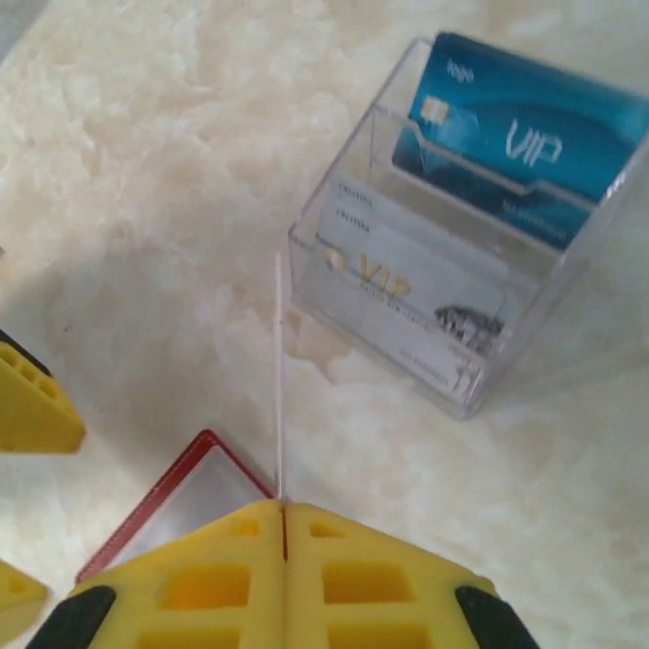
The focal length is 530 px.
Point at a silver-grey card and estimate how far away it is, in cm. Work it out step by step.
Position in the image: (414, 290)
Opposite edges: (318, 230), (495, 341)
Apparent size = √((495 − 318)² + (341 − 230)²) = 209 px
True size ≈ 9.1 cm
Depth = focal length × true size ÷ apparent size = 530 × 9.1 ÷ 209 = 23.1 cm
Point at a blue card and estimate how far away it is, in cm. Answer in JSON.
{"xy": [522, 135], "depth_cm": 20.1}
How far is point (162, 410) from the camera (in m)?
0.28
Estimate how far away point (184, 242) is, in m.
0.31
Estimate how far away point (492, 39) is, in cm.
28.3
